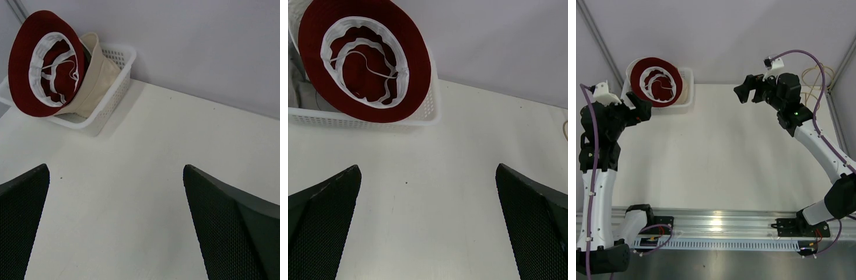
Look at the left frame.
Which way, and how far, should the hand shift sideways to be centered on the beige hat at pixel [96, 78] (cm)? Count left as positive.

5.2

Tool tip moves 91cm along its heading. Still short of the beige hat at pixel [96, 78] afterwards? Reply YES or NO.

NO

